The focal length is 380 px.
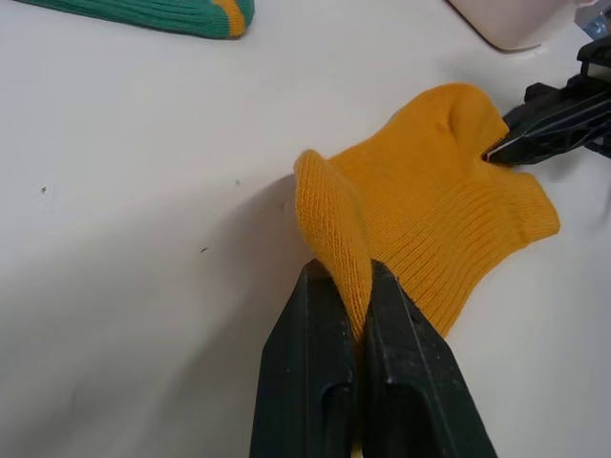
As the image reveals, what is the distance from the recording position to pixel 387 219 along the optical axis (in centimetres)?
13.9

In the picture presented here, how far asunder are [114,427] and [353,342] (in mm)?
57

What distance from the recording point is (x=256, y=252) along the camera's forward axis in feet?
0.382

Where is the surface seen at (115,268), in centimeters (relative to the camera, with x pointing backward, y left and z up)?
(-9.7, 4.9, -1.1)

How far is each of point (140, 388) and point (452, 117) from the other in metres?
0.180

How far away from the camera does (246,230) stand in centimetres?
11.9

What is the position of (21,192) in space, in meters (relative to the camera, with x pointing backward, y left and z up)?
(-0.097, 0.074, 0.009)

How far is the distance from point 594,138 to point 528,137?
4.2cm

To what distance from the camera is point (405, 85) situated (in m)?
0.214

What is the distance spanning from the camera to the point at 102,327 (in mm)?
90

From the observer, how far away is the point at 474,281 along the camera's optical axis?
147mm

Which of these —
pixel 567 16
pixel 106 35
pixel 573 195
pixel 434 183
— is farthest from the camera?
pixel 567 16

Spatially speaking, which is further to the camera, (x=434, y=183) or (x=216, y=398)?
(x=434, y=183)

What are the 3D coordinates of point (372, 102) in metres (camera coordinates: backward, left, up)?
(-0.191, -0.034, 0.062)

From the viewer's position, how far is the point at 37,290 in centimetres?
8.8

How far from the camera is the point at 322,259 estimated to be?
7.8 cm

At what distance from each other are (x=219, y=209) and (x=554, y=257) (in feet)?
0.561

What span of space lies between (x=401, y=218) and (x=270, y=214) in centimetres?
5.1

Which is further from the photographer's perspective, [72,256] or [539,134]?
[539,134]

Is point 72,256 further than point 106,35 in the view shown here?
No

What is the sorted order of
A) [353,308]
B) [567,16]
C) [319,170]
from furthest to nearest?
[567,16], [319,170], [353,308]

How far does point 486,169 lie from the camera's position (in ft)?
0.629
